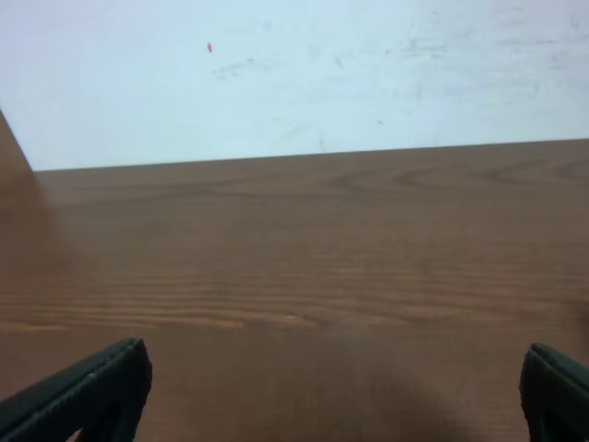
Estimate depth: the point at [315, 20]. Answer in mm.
499 mm
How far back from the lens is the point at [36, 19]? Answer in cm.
55.2 cm
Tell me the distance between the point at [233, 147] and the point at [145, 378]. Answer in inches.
21.1 in
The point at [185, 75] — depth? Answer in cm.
56.4 cm
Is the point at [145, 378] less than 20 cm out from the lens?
Yes
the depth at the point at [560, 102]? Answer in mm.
507 mm
